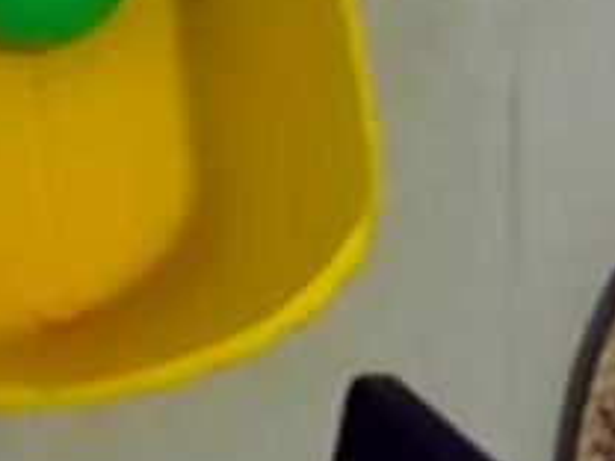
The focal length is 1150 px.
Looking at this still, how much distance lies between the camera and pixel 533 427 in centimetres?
43.6

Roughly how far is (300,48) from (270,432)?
0.146m

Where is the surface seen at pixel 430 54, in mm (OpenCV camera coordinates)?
(50, -69, 449)

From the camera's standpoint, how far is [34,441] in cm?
40.7

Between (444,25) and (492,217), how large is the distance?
0.078m

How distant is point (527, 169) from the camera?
0.449 metres

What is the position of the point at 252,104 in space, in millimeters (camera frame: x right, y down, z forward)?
(-19, -44, 406)

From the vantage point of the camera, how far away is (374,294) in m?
0.433

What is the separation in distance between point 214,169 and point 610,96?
0.167 meters

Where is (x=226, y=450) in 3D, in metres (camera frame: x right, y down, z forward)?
(-0.029, 0.081, 0.417)

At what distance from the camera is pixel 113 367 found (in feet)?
1.008

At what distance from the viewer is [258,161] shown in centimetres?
40.1

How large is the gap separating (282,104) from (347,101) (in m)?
0.054

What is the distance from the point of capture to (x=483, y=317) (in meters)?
0.438

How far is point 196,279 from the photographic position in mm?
414

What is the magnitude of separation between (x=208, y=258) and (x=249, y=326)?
0.111 m

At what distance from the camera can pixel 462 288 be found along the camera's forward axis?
438 millimetres

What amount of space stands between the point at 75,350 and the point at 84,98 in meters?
0.105
